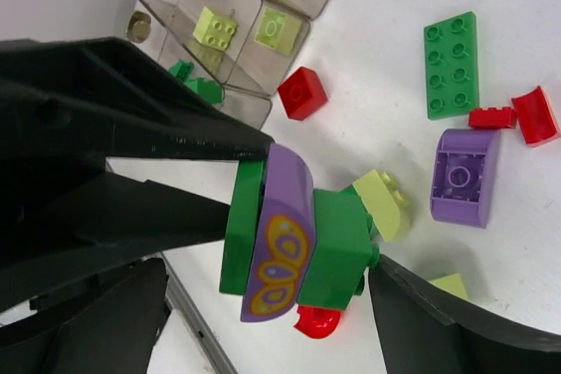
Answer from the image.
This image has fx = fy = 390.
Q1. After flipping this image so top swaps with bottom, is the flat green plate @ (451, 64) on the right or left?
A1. Right

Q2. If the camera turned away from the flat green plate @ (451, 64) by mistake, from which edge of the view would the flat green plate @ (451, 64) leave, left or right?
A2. Right

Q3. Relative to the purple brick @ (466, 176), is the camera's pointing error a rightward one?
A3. No

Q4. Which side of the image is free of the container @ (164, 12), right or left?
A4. Right

